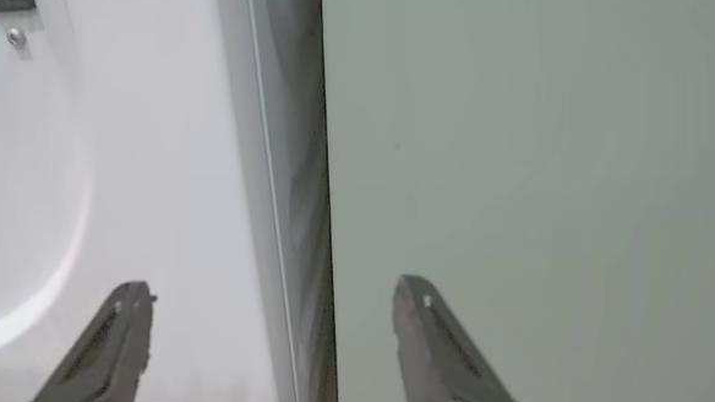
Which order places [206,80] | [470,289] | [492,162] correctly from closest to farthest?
[206,80], [492,162], [470,289]

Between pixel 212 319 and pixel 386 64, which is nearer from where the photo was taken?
pixel 386 64

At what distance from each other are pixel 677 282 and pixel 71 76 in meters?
0.307

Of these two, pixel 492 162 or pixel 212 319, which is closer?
pixel 492 162

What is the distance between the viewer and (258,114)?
269mm

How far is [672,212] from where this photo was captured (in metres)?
0.289

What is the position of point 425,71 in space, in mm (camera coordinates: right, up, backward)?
(27, 52, -248)

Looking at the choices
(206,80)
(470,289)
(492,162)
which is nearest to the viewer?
(206,80)

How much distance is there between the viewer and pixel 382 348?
34.6cm

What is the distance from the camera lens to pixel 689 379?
356mm

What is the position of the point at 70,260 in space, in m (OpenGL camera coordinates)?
(-0.159, -0.034, -0.313)

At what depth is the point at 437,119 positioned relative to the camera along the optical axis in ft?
0.855

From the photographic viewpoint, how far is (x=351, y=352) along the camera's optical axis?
0.349 metres

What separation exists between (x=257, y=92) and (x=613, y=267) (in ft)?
0.624

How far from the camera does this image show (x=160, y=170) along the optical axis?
0.893ft

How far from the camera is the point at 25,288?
348 mm

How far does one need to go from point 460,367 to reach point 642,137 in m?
0.212

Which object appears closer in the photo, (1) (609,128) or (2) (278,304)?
(1) (609,128)

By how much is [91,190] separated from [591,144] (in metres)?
0.230

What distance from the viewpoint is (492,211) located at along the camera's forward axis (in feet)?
0.948

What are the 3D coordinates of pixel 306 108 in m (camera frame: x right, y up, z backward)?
(-0.026, 0.046, -0.302)

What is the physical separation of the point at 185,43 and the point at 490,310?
205 millimetres

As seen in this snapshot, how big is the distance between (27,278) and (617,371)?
34.8cm
